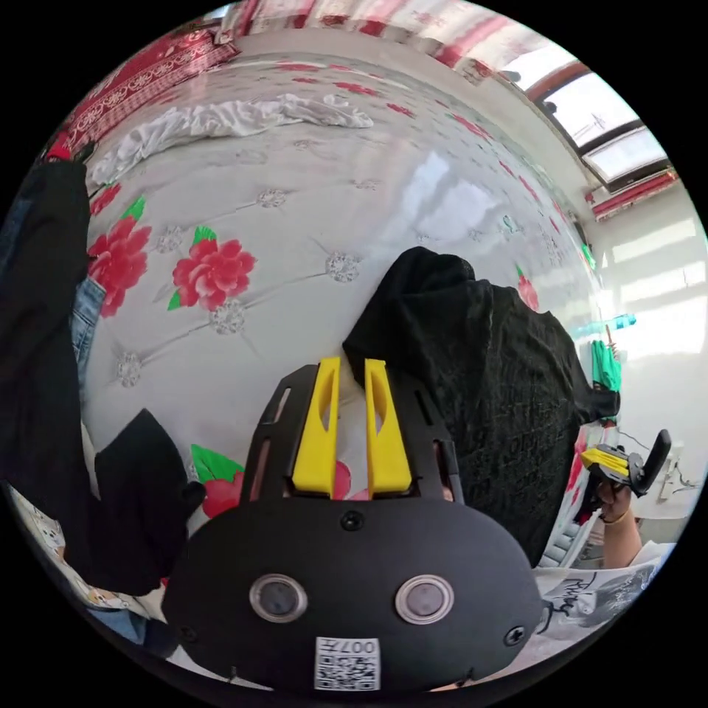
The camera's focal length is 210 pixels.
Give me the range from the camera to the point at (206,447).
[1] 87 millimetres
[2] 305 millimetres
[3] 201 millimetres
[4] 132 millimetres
4
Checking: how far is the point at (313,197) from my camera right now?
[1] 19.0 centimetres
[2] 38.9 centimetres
1
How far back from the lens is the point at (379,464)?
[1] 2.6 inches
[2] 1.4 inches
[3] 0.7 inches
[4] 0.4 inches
1
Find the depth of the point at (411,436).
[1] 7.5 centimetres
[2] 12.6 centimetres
1
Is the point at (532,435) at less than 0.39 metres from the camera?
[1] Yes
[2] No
1
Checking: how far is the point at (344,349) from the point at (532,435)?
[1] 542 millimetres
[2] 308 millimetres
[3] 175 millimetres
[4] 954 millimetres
2
